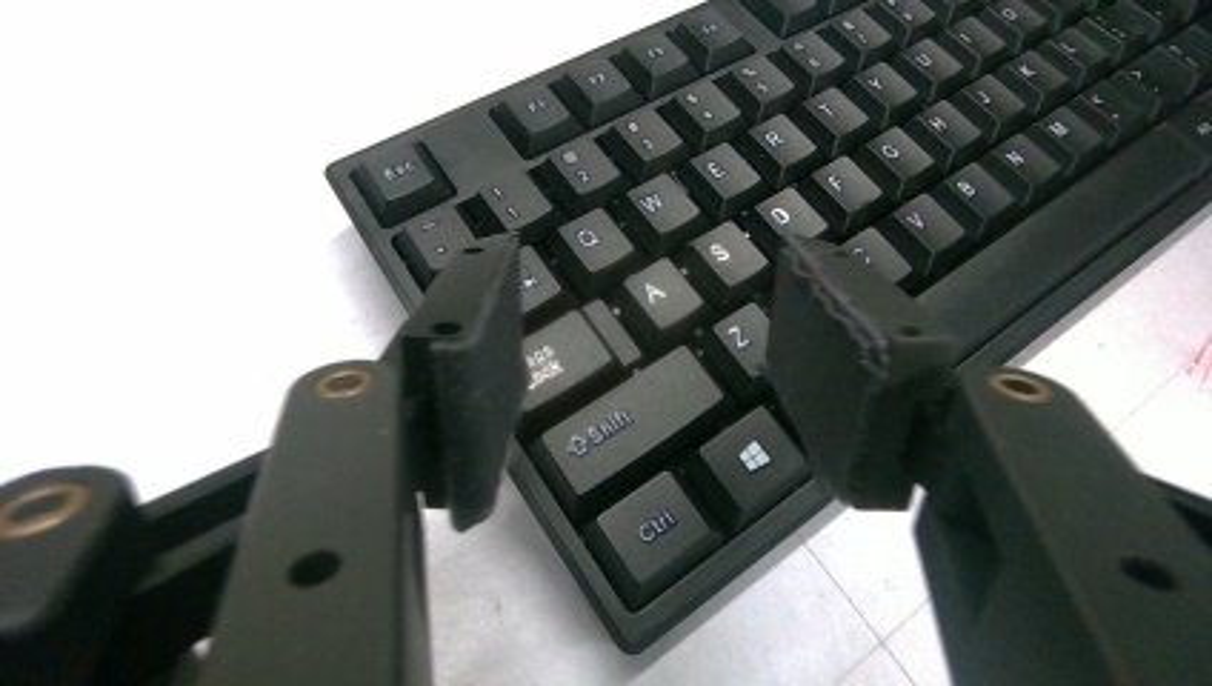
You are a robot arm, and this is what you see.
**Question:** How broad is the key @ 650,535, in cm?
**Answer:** 2.0 cm

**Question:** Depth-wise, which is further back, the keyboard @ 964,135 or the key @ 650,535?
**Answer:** the keyboard

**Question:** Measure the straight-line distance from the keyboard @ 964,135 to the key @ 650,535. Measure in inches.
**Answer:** 5.2 in

